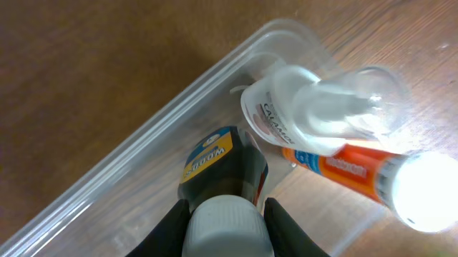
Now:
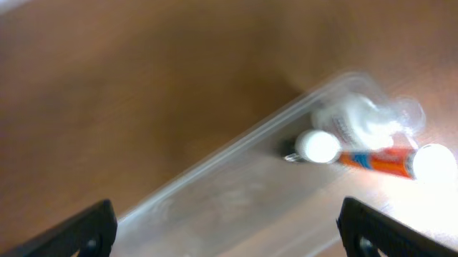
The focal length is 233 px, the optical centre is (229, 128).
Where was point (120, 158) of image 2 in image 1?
out of view
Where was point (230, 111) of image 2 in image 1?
[116, 104]
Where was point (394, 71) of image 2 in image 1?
[347, 21]
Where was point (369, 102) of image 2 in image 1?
[309, 75]
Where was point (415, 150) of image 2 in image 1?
[394, 164]
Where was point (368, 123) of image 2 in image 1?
[311, 115]
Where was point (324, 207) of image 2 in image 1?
hidden
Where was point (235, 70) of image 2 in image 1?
[114, 37]
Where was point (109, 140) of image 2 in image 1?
out of view
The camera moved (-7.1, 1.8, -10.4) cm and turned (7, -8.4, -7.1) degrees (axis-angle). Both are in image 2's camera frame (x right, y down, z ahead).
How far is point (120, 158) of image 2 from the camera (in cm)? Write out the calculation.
Same point in image 1: out of view, so can't triangulate
Depth ≈ 32.9 cm
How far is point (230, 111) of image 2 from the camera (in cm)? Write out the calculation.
Same point in image 1: (116, 104)
Lens distortion: small
With the camera's turn undone = (116, 104) rotated by (-7, 8.4, 7.1) degrees = (158, 122)
Shift in x = 158 − 230 = -72 px
Pixels from centre = 158 − 229 = -71 px
Depth = (focal length × move right − pixels from centre × move ahead) / shift = (233 × (-7.1) − (-71) × (-10.4)) / (-72) = (-1654.3 − 738.4) / (-72) = -2392.7 / (-72) = 33.2 cm
